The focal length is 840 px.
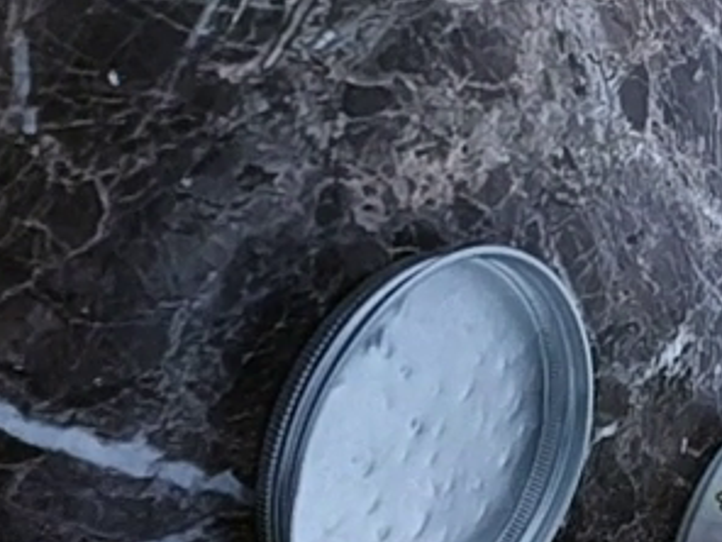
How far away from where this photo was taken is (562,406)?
0.188m

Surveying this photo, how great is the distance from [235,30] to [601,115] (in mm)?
103

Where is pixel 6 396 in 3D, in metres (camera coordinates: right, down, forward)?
(-0.050, 0.019, 0.111)

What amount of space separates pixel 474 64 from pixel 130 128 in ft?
0.245

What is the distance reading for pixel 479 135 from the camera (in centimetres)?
16.5

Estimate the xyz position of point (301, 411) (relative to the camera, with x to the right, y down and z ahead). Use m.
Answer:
(-0.010, 0.023, 0.134)

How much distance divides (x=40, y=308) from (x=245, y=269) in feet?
0.114

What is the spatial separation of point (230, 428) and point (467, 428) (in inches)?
2.22

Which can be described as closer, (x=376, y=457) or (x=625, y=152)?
(x=376, y=457)

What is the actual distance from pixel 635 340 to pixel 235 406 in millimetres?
125

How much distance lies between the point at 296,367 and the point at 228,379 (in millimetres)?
11

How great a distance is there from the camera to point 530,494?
0.191 m

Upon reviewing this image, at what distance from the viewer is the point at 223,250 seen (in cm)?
13.0

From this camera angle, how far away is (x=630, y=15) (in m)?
0.197

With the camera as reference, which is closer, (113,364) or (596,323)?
(113,364)

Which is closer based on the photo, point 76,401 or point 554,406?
point 76,401

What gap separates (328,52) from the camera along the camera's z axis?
0.138 meters

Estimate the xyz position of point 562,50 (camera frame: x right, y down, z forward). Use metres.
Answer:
(0.046, -0.049, 0.180)

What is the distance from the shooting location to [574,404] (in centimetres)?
18.8

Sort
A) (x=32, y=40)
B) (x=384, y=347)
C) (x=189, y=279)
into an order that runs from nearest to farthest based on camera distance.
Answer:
(x=32, y=40) < (x=189, y=279) < (x=384, y=347)

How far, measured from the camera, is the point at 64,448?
11.8cm

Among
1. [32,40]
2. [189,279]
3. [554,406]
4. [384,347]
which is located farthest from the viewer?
[554,406]

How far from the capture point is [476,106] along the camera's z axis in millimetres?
163
